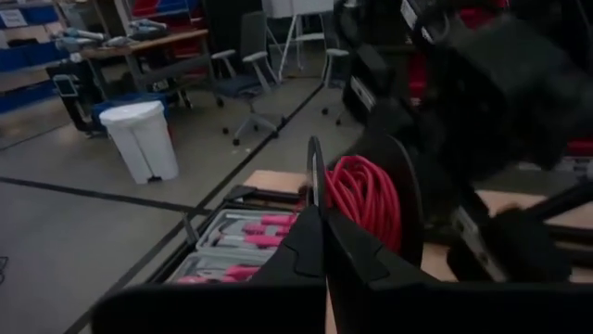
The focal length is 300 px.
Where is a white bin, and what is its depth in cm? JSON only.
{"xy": [134, 122], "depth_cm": 222.0}
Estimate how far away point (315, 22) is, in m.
4.995
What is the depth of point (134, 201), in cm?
231.4
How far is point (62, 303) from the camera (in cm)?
153.0
